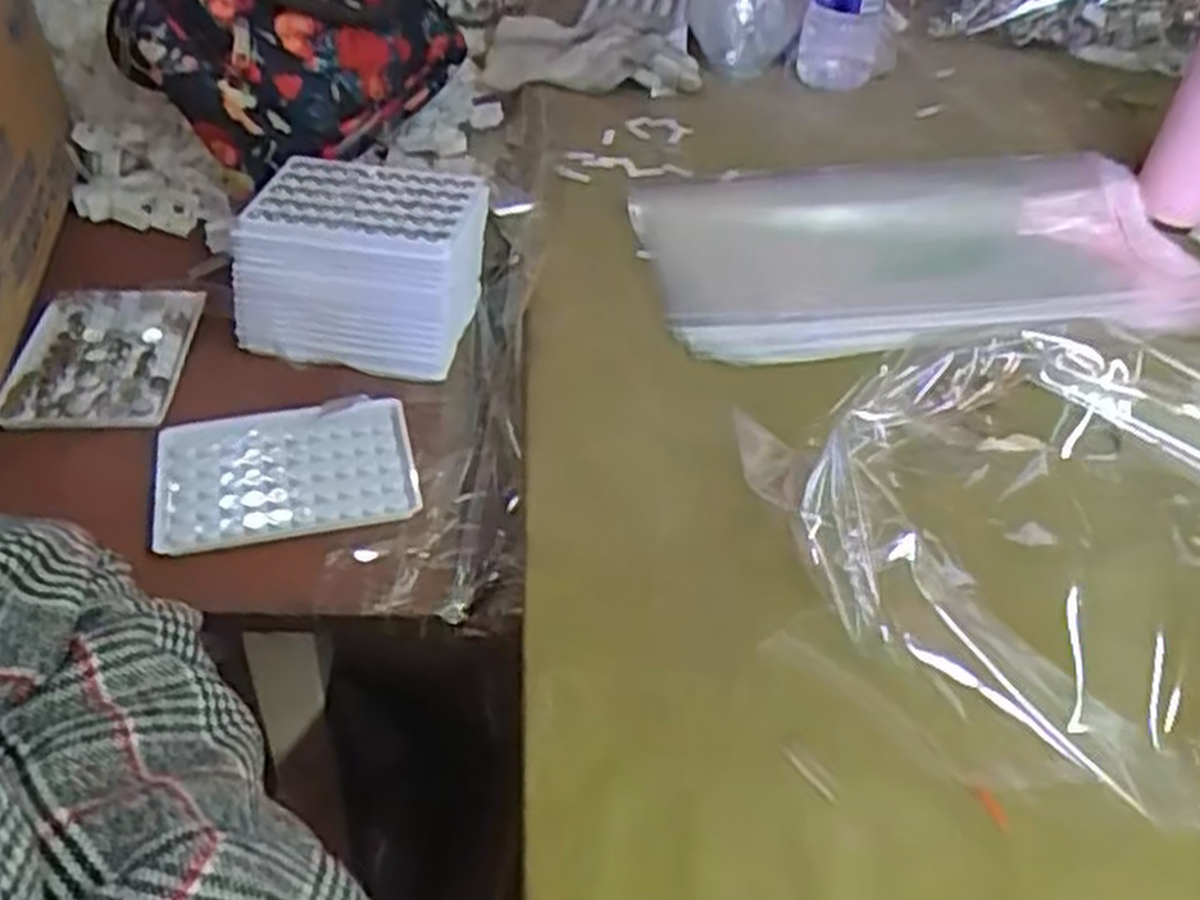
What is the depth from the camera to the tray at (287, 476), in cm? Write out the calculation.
Edge pixels: (152, 494), (413, 455)
Real size parallel to the image plane ≈ 13.9 cm
Size in the image = √((413 - 152)² + (494 - 455)²) = 264 px
Focal length ≈ 1030 px
Distance = focal length · real size / size in the image = 1030 · 13.9 / 264 = 54.2 cm
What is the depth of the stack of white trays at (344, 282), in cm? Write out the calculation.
Edge pixels: (232, 268), (481, 268)
Real size parallel to the image plane ≈ 15.0 cm
Size in the image = 481 - 232 = 249 px
Distance = focal length · real size / size in the image = 1030 · 15.0 / 249 = 62.0 cm
